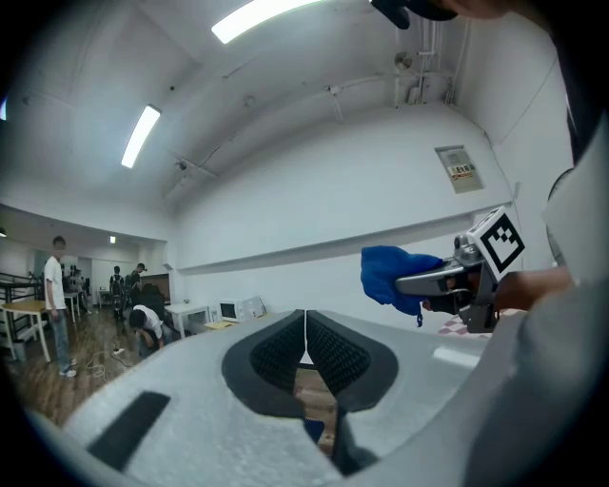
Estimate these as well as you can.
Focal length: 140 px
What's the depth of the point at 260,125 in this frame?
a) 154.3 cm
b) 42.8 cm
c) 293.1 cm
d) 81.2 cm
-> a
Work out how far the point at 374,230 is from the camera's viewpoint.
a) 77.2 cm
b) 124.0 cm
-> b
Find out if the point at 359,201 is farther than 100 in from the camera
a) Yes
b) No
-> b
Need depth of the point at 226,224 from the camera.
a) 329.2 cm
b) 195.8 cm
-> b
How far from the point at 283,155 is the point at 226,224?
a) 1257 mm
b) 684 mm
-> a
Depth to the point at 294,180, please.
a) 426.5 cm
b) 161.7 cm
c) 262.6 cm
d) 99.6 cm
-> b
